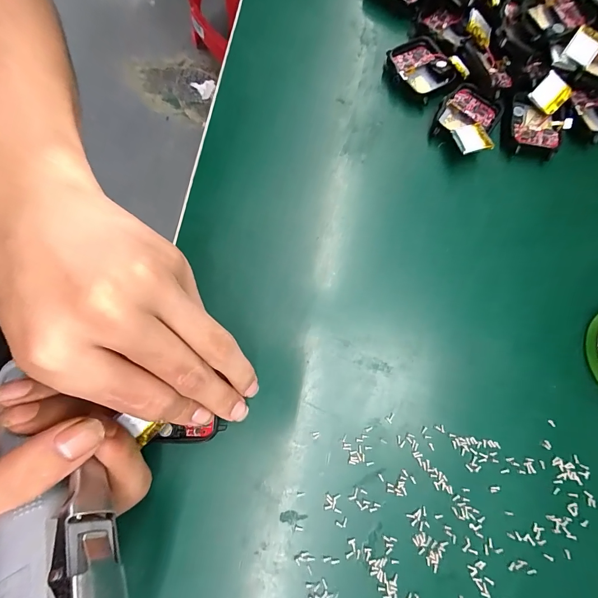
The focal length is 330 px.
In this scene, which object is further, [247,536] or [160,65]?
[160,65]

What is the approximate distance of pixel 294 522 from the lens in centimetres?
17.7

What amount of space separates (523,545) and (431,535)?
50mm

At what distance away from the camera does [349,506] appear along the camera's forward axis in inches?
7.06

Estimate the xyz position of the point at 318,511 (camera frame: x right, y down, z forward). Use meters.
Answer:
(0.011, 0.115, 0.178)

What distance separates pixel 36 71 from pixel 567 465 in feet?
1.219

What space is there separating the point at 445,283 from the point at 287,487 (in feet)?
0.508

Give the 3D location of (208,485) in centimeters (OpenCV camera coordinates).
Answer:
(-5.0, 10.3, 18.2)

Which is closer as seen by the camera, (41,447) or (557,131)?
(41,447)

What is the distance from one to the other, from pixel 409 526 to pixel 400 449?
39 millimetres

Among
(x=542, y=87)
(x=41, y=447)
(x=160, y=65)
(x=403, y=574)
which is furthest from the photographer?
(x=160, y=65)

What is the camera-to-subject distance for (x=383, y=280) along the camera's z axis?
20.5 centimetres

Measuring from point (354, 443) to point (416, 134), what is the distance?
8.18 inches

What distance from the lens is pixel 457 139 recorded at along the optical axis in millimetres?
211

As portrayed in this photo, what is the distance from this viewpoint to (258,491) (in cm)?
18.1

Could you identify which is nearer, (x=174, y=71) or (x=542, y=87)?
(x=542, y=87)

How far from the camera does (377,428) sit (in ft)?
0.618

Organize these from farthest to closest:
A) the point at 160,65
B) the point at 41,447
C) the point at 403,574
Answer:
the point at 160,65 → the point at 403,574 → the point at 41,447

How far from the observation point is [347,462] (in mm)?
184

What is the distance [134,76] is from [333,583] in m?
1.300

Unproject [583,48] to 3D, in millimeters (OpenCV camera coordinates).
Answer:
(190, -167, 220)

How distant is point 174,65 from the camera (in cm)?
104.1

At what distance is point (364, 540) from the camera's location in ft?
0.577
